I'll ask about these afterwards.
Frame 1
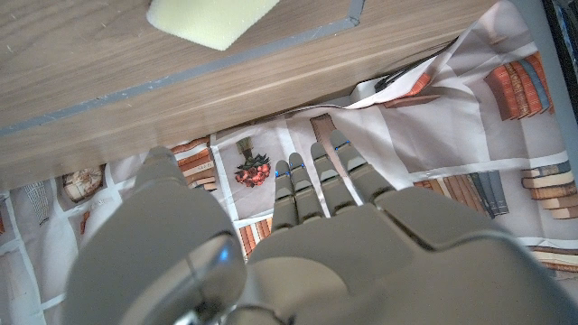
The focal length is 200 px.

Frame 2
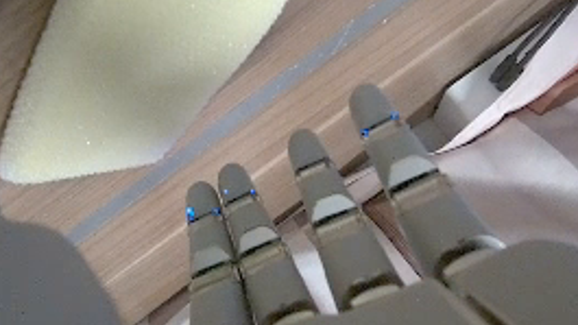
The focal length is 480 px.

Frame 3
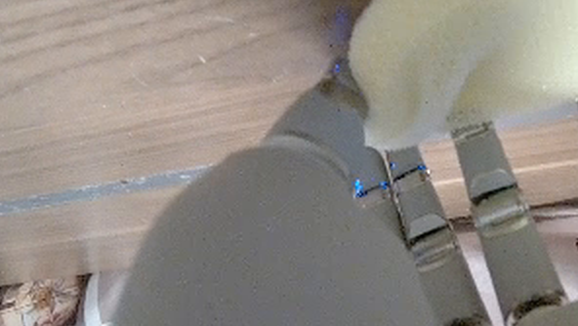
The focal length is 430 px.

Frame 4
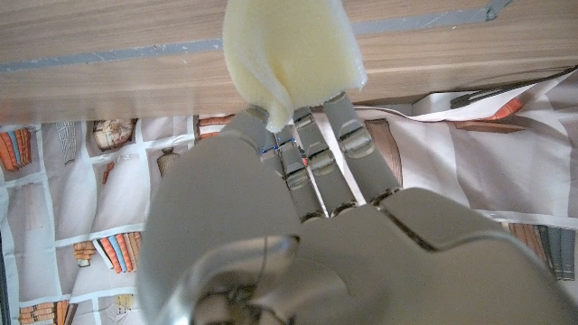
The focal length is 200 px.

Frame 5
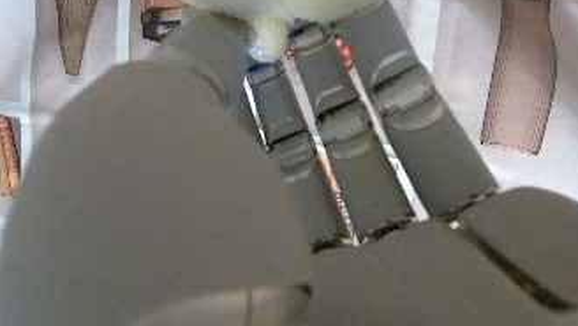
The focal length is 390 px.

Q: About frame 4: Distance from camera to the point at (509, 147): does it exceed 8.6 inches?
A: Yes
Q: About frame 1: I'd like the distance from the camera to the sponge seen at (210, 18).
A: ~6.6 inches
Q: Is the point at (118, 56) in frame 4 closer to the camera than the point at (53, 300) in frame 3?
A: Yes
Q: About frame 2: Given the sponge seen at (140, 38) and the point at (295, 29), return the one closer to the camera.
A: The sponge seen at (140, 38)
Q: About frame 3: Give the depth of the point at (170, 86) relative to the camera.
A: ~6.8 inches
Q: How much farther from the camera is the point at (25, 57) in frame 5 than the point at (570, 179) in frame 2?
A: 3.5 inches
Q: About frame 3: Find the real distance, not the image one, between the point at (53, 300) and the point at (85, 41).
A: ~22.9 inches
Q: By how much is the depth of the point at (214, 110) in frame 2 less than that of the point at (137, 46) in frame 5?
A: 9.5 inches
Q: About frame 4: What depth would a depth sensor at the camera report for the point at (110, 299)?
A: ~22.3 inches
